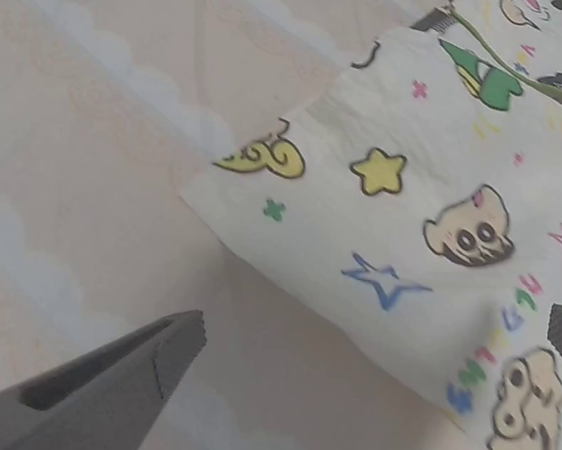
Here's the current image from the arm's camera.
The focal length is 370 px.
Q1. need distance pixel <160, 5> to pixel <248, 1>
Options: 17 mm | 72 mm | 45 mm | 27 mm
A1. 45 mm

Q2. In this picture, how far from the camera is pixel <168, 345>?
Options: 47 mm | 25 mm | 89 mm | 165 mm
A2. 89 mm

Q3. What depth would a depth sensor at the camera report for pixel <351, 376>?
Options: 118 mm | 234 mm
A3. 118 mm

